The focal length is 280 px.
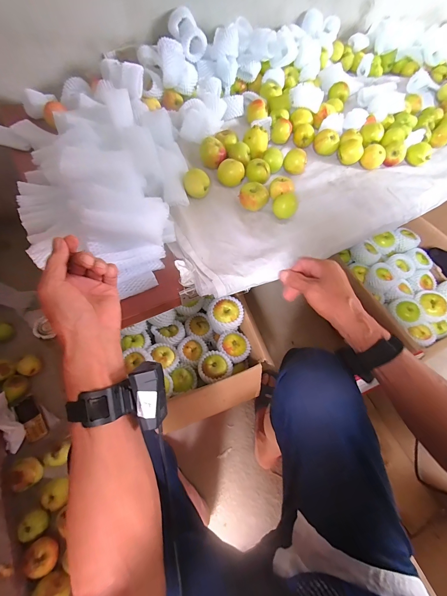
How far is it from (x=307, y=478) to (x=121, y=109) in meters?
0.79

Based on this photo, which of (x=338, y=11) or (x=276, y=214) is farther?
(x=338, y=11)

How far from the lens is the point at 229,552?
419mm

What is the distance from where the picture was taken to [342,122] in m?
0.83

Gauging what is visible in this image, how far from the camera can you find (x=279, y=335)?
0.92 meters

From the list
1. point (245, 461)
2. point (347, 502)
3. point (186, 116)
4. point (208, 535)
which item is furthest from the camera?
point (245, 461)

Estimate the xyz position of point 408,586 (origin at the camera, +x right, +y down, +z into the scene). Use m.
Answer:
(0.237, 0.369, 0.359)

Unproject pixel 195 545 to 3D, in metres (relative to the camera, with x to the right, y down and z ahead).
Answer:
(-0.038, 0.339, 0.385)

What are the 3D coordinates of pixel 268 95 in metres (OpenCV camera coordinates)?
(0.143, -0.644, 0.892)

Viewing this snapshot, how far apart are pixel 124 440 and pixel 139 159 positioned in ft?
1.75

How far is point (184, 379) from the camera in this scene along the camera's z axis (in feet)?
2.19

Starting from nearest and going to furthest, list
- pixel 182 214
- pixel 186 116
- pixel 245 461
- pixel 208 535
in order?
pixel 208 535, pixel 182 214, pixel 186 116, pixel 245 461

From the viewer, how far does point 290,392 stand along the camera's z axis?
449mm

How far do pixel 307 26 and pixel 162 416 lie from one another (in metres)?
1.32

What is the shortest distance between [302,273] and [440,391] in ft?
0.77

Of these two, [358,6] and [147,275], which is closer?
[147,275]

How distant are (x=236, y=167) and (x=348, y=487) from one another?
2.112ft

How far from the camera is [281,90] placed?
88.2cm

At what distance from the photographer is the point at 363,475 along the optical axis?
0.35m

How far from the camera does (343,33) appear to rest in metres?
1.07

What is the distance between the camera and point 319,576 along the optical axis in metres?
0.38

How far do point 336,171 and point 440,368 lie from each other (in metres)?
0.78

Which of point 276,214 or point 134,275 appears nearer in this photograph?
point 134,275
